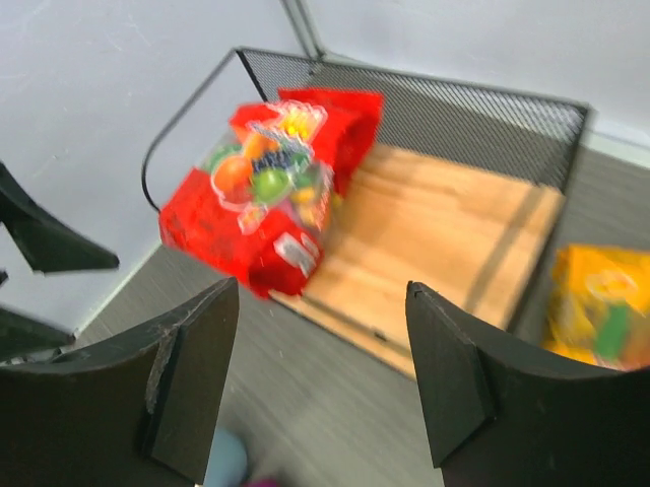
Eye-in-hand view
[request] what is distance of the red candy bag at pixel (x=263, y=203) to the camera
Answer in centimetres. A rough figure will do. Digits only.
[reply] 30
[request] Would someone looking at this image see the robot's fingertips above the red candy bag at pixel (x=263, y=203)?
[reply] no
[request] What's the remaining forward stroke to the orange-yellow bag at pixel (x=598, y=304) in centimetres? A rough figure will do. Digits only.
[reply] 9
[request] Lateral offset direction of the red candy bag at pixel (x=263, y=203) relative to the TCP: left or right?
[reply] left
